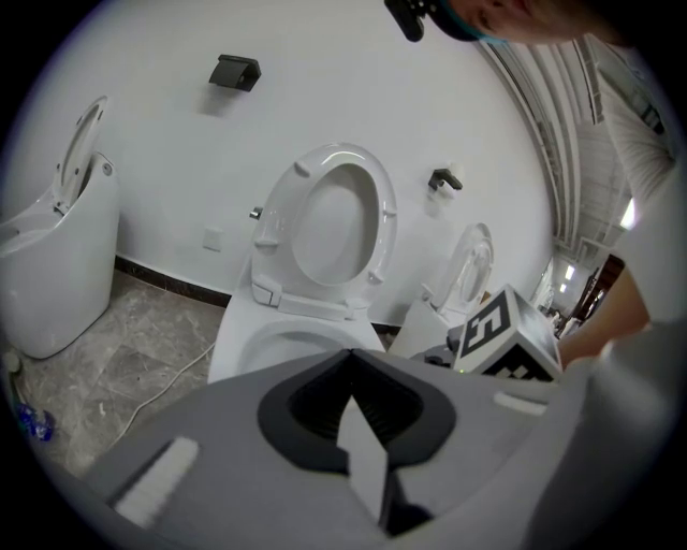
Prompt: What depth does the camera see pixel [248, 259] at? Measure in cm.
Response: 34.7 cm

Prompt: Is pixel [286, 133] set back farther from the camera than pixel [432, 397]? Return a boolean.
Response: True

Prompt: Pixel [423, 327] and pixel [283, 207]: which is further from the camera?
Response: Pixel [423, 327]

